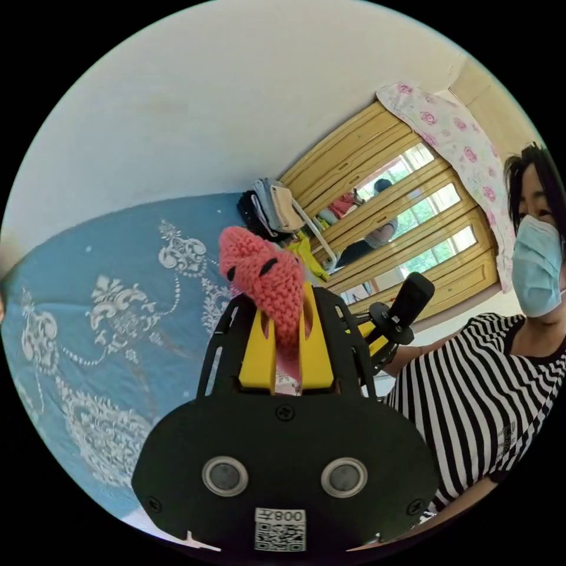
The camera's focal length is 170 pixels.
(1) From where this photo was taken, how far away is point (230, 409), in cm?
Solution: Approx. 4.7 centimeters.
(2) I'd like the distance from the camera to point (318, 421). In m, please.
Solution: Approx. 0.044 meters.
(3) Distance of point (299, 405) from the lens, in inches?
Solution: Approx. 1.9 inches.
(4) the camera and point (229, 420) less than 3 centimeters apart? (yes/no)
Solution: No.
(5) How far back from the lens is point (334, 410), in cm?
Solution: Approx. 4.7 centimeters.
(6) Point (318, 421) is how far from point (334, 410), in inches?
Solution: Approx. 0.3 inches.
